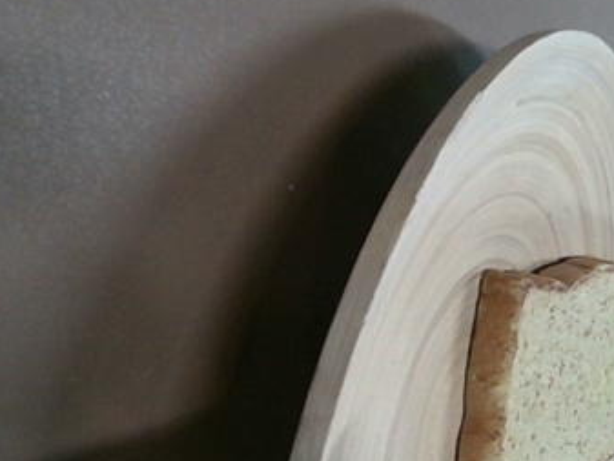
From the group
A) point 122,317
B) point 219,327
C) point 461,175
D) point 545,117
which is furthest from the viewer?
point 545,117

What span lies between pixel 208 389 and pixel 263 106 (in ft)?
0.235

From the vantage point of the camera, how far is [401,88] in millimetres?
229

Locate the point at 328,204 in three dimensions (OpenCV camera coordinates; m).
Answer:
(0.007, -0.007, 0.207)

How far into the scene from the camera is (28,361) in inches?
5.43

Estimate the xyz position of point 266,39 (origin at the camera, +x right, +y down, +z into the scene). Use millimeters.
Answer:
(-9, -46, 176)

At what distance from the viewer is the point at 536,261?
0.295 metres

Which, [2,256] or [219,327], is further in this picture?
[219,327]

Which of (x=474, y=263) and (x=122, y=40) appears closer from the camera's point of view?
(x=122, y=40)

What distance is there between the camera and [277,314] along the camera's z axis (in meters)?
0.196

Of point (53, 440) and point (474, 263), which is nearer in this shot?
point (53, 440)

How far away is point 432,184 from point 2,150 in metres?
0.092

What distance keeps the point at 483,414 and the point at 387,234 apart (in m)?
0.135

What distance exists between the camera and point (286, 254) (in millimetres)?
195

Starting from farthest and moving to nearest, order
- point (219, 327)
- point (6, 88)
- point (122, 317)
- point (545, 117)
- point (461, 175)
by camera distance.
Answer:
1. point (545, 117)
2. point (461, 175)
3. point (219, 327)
4. point (122, 317)
5. point (6, 88)

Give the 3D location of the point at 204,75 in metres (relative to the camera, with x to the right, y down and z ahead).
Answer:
(-0.022, -0.034, 0.163)

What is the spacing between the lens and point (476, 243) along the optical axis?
0.798ft

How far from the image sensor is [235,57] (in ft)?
0.556

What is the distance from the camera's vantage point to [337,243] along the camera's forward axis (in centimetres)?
21.4

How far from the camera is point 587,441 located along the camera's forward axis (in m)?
0.322

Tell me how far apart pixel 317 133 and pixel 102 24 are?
0.238ft

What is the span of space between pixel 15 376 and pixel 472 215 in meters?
0.150

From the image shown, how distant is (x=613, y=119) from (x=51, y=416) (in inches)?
9.43
